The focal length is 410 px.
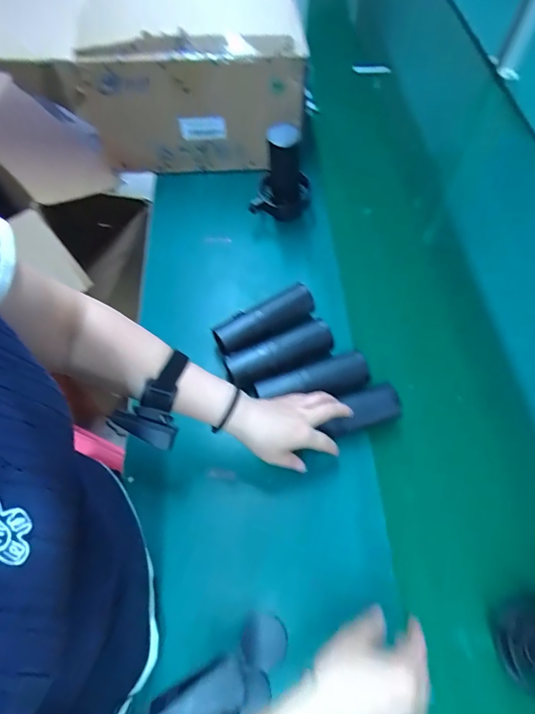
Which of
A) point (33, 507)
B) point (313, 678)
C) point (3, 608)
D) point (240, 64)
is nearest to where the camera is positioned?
point (3, 608)

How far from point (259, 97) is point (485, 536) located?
116.5 cm

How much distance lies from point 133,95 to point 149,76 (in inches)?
2.21

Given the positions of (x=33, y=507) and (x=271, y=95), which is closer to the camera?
(x=33, y=507)

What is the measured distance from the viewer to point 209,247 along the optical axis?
771 mm

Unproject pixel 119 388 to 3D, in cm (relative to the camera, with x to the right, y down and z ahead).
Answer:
(-15.6, 3.3, 42.9)

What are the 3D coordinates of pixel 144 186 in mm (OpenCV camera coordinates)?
(-377, -523, 1248)

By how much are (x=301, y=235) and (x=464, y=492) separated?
0.86 metres

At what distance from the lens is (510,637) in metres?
0.43

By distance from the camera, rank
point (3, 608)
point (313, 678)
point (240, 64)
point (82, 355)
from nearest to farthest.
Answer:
point (3, 608) < point (313, 678) < point (82, 355) < point (240, 64)

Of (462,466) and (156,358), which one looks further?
(462,466)

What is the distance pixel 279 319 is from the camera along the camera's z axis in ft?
2.09

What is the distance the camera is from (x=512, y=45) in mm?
1133

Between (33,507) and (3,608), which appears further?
(33,507)

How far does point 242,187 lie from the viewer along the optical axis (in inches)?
34.00

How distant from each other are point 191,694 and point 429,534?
3.400ft

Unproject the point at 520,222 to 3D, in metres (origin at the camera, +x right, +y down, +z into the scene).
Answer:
(0.696, -0.370, 1.119)

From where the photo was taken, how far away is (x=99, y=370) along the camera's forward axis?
1.356 feet

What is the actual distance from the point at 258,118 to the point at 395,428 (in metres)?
0.89

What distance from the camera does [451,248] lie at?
139.6cm

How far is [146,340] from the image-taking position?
0.43m

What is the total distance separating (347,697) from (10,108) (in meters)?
1.28

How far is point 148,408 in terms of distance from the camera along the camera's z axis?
17.34 inches
